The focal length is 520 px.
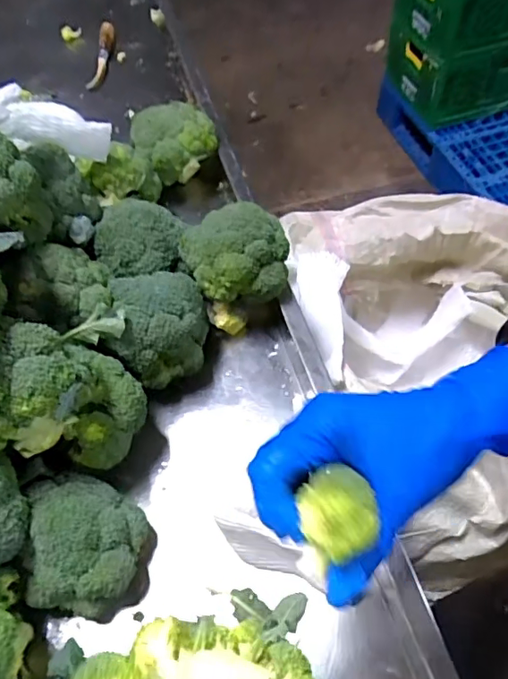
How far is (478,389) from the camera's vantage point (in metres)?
0.269

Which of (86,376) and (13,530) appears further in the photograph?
(86,376)

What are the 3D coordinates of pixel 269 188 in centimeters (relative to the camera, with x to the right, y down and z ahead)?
(6.8, -61.4, 222.0)

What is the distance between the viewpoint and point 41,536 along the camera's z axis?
0.425 metres

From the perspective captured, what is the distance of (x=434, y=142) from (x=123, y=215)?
1.775 metres

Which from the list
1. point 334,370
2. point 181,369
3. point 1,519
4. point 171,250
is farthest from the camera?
point 334,370

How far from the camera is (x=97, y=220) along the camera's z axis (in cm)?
64.2

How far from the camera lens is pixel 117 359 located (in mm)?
539

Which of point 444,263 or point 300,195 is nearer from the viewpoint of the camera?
point 444,263

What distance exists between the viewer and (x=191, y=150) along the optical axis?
769 millimetres

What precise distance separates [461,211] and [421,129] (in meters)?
1.311

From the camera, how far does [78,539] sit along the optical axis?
1.405ft

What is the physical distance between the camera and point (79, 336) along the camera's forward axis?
0.515 meters

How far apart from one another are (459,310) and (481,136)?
143.1 centimetres

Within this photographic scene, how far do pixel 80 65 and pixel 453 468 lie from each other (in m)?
1.207

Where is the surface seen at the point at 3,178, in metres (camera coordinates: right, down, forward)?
(-0.224, -0.142, 0.489)

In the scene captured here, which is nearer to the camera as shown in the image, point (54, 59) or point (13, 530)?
point (13, 530)

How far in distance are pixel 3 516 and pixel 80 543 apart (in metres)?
0.064

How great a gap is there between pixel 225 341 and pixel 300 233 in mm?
366

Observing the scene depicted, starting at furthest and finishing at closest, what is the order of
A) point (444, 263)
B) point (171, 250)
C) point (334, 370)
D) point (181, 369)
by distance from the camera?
point (444, 263)
point (334, 370)
point (171, 250)
point (181, 369)

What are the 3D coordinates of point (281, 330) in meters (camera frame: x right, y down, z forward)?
(0.034, -0.010, 0.647)

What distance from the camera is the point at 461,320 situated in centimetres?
88.3

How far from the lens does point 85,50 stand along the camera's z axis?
3.786 ft
